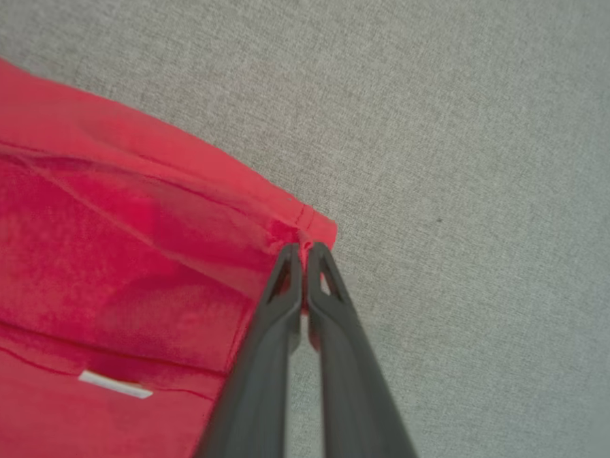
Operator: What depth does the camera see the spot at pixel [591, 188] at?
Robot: About 23.3 cm from the camera.
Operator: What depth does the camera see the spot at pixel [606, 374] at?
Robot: About 26.1 cm from the camera.
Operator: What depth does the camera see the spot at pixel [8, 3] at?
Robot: About 12.1 cm from the camera.
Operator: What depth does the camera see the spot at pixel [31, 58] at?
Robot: About 12.6 cm from the camera.
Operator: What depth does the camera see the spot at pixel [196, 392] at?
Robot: About 15.6 cm from the camera.
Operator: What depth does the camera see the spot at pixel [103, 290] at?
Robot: About 14.1 cm from the camera.
